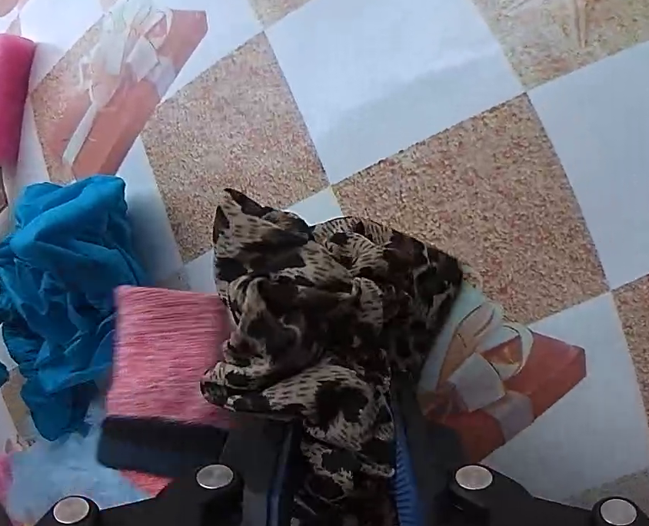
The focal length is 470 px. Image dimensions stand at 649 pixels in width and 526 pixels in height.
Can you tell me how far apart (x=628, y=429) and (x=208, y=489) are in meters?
0.126

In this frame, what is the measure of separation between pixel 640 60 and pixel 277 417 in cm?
13.8

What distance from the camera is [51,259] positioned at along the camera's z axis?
0.442 ft

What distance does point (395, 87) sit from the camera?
5.41 inches

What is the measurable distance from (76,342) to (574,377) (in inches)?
6.76

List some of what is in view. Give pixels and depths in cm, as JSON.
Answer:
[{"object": "leopard scrunchie", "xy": [331, 322], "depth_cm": 10.5}]

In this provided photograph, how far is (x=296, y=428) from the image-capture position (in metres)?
0.095

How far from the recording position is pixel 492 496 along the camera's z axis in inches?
2.76

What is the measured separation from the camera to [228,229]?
10.6cm

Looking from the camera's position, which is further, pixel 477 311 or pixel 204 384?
pixel 477 311

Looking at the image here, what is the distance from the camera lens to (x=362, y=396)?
0.101m

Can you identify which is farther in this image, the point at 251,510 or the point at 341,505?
the point at 341,505

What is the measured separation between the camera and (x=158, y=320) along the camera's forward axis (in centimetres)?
13.0

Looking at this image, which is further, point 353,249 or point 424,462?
point 353,249

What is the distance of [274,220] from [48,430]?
0.549 ft

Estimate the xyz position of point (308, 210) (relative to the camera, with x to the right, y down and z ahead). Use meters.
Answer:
(-0.005, -0.017, 0.153)

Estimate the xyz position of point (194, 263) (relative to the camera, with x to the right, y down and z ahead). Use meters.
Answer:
(-0.049, 0.000, 0.174)

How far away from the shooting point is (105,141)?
18.7 centimetres
